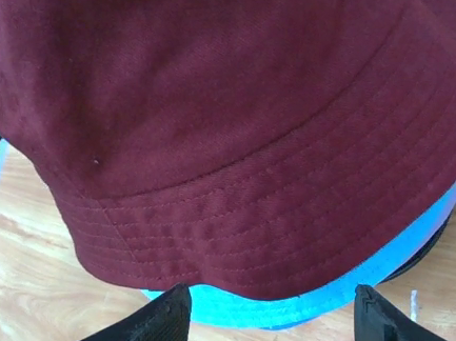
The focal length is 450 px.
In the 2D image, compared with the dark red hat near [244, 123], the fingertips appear lower.
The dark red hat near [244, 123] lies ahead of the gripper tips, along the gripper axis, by 3.6 centimetres.
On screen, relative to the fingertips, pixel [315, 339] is lower.
